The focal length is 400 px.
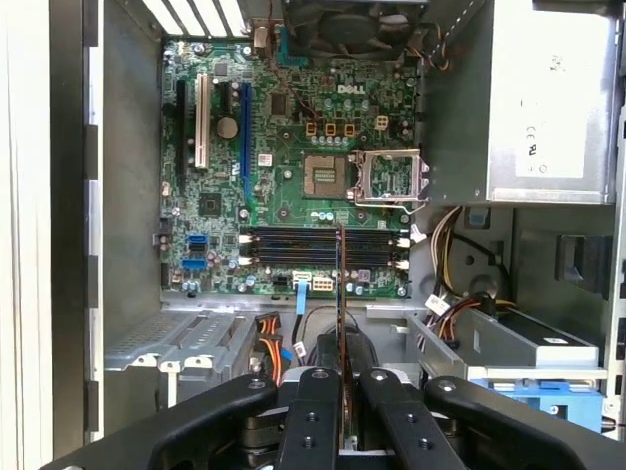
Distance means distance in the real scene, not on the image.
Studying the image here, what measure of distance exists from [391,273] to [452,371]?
136mm

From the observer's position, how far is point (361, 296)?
393mm

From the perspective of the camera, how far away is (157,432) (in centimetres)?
8.6

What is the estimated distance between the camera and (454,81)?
30.5 cm

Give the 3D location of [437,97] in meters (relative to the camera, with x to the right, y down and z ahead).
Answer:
(0.109, -0.121, 0.347)

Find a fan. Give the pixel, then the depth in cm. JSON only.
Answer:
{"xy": [342, 21], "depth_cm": 27.0}

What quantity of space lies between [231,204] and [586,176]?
0.29 metres

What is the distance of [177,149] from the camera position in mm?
374

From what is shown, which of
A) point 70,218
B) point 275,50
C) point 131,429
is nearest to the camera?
point 131,429

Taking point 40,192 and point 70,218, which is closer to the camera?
point 70,218

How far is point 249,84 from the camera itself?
373mm

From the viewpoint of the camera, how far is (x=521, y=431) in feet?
0.28

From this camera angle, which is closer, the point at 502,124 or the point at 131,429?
the point at 131,429

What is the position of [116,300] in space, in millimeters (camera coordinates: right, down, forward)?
(-152, 51, 304)

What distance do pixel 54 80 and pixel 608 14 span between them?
331 millimetres

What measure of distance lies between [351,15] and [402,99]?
13.4cm

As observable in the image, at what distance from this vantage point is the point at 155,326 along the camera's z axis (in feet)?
1.11

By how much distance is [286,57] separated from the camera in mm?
375
